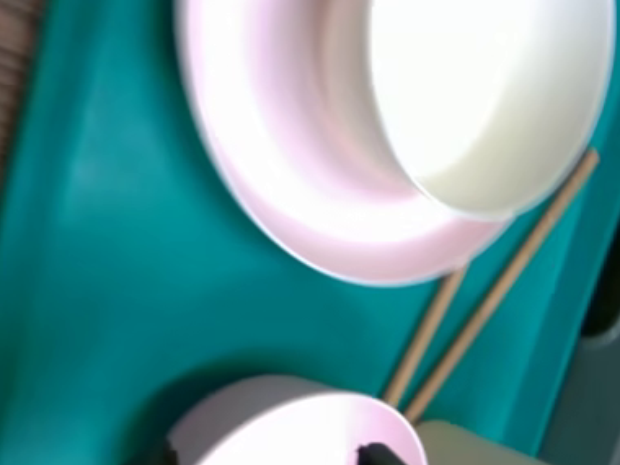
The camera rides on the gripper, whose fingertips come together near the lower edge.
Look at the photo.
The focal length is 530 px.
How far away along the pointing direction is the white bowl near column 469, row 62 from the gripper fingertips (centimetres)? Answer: 17.8
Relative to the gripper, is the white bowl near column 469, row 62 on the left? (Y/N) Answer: N.
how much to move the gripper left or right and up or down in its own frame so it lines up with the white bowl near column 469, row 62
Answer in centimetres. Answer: right by 8.8, up by 5.4
